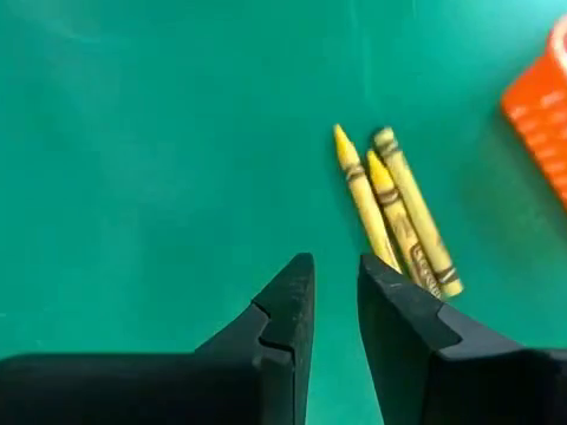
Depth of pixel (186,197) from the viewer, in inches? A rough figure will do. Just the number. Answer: 7
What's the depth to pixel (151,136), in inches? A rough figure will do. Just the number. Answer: 7
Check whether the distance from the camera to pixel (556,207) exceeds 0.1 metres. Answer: Yes.
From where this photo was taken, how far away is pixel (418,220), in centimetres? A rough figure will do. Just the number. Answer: 16
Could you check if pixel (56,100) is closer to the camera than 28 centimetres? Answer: Yes.
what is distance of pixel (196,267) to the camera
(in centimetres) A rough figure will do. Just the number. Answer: 17
